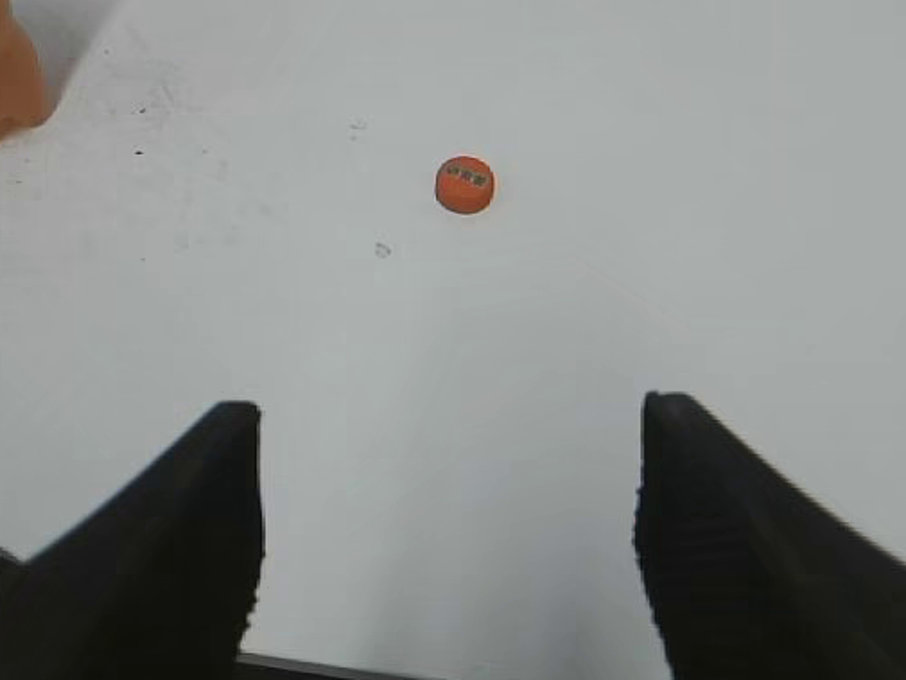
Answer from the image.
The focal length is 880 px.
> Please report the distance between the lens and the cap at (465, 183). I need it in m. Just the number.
0.423
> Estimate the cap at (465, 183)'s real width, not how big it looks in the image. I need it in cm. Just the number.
2.9
